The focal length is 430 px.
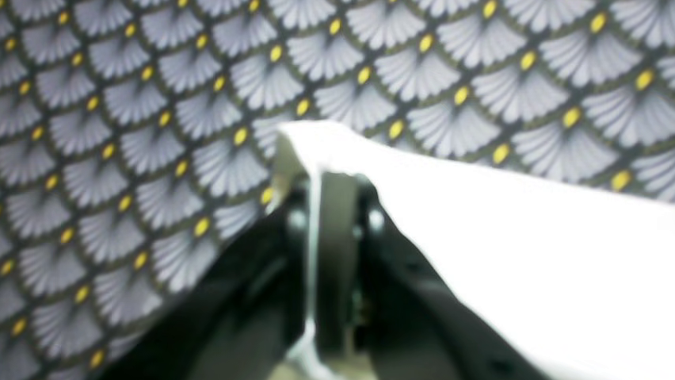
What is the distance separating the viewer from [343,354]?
103 mm

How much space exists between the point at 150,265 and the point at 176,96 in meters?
0.07

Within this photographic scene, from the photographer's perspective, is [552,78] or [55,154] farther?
[55,154]

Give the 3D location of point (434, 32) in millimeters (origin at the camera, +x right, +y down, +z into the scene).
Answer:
(39, -63, 182)

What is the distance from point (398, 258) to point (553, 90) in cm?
11.4

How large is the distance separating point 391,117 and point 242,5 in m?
0.09

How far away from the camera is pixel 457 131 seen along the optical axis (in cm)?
16.5

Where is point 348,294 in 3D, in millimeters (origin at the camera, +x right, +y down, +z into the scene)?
(3, 25, 101)

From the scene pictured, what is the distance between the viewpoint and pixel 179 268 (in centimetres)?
16.2

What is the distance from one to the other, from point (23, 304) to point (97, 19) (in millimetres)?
138

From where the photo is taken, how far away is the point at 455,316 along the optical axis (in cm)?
7.0

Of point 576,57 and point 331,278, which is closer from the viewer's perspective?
point 331,278

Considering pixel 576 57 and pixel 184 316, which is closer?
pixel 184 316

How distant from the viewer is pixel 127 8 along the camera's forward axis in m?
0.21

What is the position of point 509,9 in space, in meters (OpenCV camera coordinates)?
(0.068, -0.071, 0.179)

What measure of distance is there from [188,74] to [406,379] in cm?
16.4

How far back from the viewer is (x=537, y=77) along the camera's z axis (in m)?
0.17

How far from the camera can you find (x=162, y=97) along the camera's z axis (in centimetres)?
19.2

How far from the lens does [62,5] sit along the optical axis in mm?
220

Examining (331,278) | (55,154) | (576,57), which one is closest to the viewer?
(331,278)

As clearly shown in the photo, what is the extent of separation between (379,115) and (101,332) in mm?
136

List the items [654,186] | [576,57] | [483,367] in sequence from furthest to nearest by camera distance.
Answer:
[576,57] → [654,186] → [483,367]

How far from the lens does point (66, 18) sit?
8.54 inches
